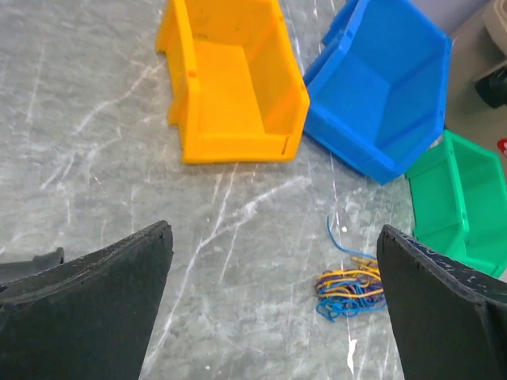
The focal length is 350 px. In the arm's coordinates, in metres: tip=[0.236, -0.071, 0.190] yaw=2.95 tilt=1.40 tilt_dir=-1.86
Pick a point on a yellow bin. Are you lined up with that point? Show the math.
Yellow bin: at (238, 109)
Spot straight below the gripper: (168, 296)
Error right in the picture ≈ 0.040 m
Error up in the picture ≈ 0.209 m
Picture right, in the arm's axes = (cos(yaw), sin(yaw)) = (cos(2.95), sin(2.95)) = (-0.982, 0.190)
Picture up, in the arm's axes = (-sin(yaw), cos(yaw)) = (-0.190, -0.982)
Move = error right × picture right + error up × picture up = 0.040 × (-0.982, 0.190) + 0.209 × (-0.190, -0.982) = (-0.079, -0.198) m
Goal = tip + move = (0.236, -0.071) + (-0.079, -0.198) = (0.157, -0.269) m
Distance to move = √((-0.079)² + (-0.198)²) = 0.213 m
Lined up (within 0.02 m)? 0.213 ≥ 0.02, so no
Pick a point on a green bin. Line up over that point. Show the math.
Green bin: at (466, 224)
Spot straight below the gripper: (168, 296)
Error right in the picture ≈ 0.304 m
Error up in the picture ≈ 0.101 m
Picture right, in the arm's axes = (cos(yaw), sin(yaw)) = (cos(2.95), sin(2.95)) = (-0.982, 0.190)
Picture up, in the arm's axes = (-sin(yaw), cos(yaw)) = (-0.190, -0.982)
Move = error right × picture right + error up × picture up = 0.304 × (-0.982, 0.190) + 0.101 × (-0.190, -0.982) = (-0.318, -0.041) m
Goal = tip + move = (0.236, -0.071) + (-0.318, -0.041) = (-0.082, -0.112) m
Distance to move = √((-0.318)² + (-0.041)²) = 0.321 m
Lined up before moving (within 0.02 m)? 0.321 ≥ 0.02, so no
